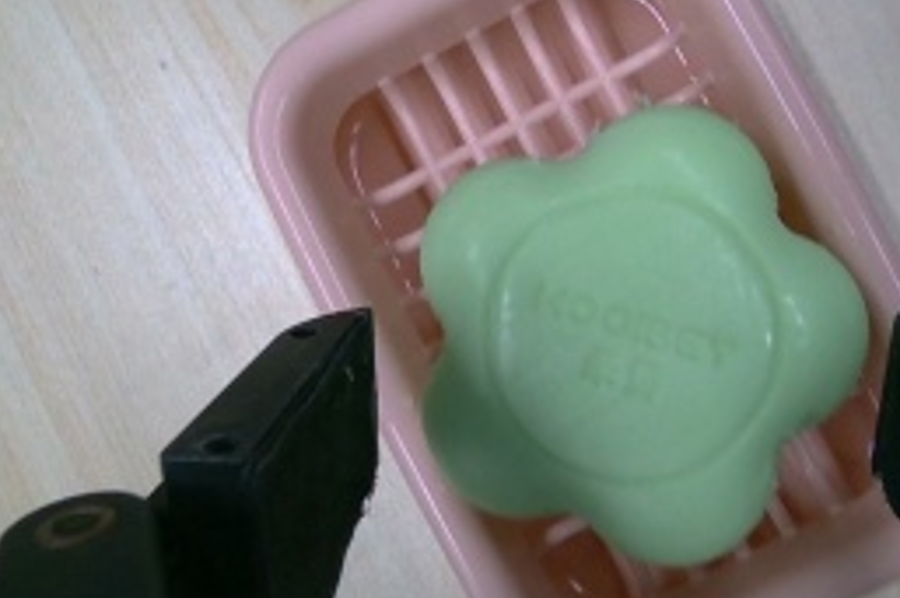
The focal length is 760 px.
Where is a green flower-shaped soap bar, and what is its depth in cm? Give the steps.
Pixel: (653, 323)
Opposite edges: (646, 110), (646, 557)
Apparent size = 557 - 110 = 447 px
Actual size: about 6.2 cm
Distance from the camera = focal length * actual size / apparent size = 760 * 6.2 / 447 = 10.5 cm
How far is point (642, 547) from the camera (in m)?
0.10
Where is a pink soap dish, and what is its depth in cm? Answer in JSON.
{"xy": [583, 15], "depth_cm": 13.5}
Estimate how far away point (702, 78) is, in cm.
13.1
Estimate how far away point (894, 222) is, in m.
0.15
